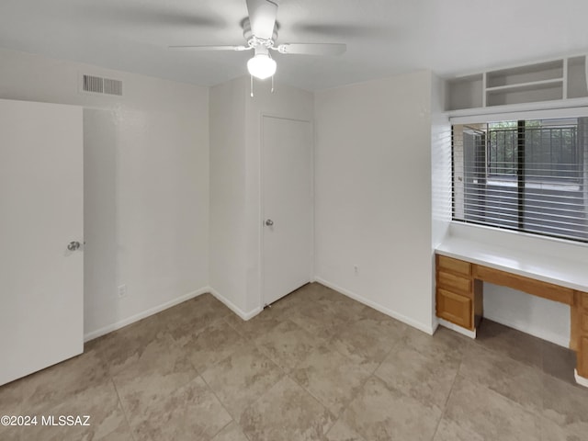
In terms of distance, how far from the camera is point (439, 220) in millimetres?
2824

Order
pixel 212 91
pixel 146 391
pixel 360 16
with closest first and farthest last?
pixel 360 16, pixel 146 391, pixel 212 91

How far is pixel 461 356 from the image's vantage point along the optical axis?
2406 mm

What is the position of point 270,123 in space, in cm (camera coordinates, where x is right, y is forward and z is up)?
(-26, 302, 106)

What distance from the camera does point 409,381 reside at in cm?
213

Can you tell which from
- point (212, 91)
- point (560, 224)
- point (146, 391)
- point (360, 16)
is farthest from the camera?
point (212, 91)

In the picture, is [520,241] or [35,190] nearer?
[35,190]

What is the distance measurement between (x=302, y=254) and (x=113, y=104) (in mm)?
2607

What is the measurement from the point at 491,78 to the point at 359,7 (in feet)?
6.54

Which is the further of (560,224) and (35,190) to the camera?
(560,224)

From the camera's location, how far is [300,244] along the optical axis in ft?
11.8

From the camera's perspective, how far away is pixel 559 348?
2.50 m

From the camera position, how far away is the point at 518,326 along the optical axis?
276 centimetres

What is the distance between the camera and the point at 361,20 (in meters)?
1.66

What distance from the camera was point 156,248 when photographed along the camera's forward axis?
10.1 ft

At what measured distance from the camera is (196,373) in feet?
7.32

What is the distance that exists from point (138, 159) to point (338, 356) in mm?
2721

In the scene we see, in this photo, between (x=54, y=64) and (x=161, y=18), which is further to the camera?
(x=54, y=64)

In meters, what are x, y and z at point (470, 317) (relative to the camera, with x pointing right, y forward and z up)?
(1.65, 2.58, -0.91)

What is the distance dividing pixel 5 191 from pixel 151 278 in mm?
1444

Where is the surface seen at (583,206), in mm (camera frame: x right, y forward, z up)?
(2555, 2434, 126)

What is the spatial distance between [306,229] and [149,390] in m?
2.33

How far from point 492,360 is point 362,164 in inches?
85.9
